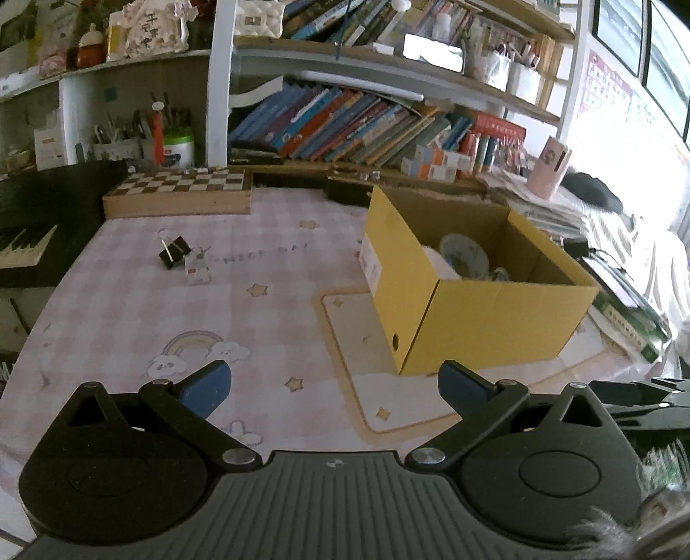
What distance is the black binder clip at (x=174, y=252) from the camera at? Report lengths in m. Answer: 0.393 m
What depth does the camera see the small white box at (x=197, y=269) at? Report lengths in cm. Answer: 38.0 cm
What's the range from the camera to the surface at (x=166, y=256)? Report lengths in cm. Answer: 39.1 cm
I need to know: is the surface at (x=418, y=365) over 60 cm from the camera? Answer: No
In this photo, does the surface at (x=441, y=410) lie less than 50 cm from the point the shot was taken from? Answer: Yes
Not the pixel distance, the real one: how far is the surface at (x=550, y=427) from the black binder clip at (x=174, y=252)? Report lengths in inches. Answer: 17.0 in
